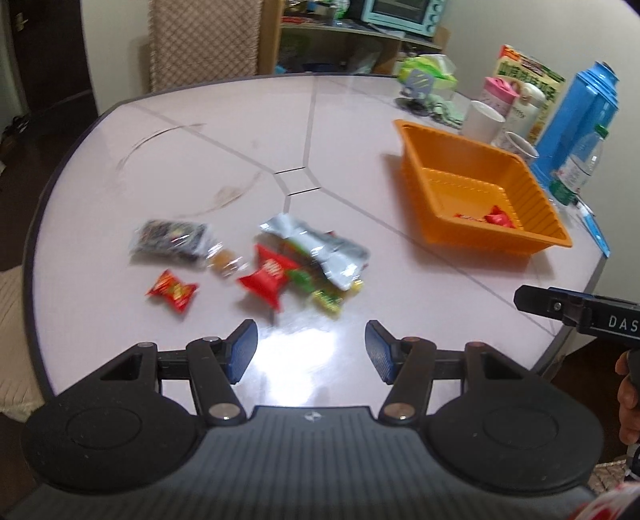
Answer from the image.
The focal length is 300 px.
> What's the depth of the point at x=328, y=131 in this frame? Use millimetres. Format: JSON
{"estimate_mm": 477}
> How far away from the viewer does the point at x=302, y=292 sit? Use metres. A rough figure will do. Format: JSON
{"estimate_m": 0.29}
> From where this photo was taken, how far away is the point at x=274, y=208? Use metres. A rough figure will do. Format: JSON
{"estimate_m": 0.35}
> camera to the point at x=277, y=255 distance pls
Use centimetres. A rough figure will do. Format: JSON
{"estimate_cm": 30}
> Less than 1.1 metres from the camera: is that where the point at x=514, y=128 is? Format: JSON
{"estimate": true}
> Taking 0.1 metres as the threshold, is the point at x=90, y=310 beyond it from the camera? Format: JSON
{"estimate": true}
